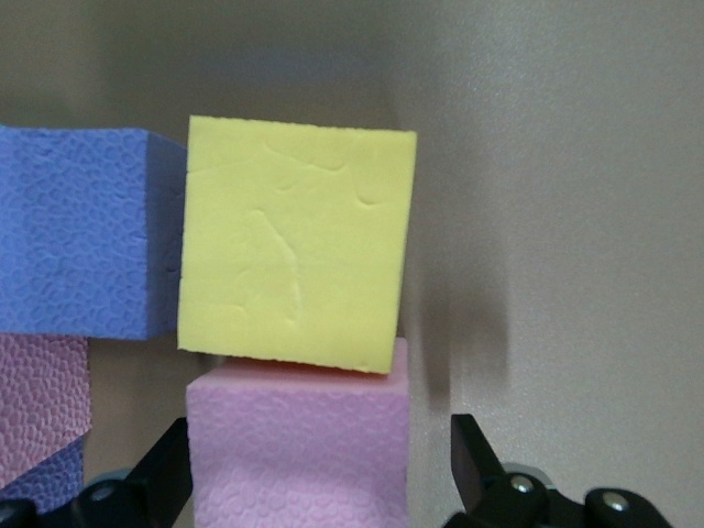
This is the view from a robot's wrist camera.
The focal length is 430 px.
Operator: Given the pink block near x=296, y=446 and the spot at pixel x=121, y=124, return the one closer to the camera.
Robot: I'd say the pink block near x=296, y=446.
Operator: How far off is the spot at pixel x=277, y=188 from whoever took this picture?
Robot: The camera is 11.1 cm from the spot at pixel x=277, y=188.
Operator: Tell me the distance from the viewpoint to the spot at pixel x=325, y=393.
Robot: Depth: 11.1 cm.
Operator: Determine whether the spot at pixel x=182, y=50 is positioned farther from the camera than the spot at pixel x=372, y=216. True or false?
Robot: True.
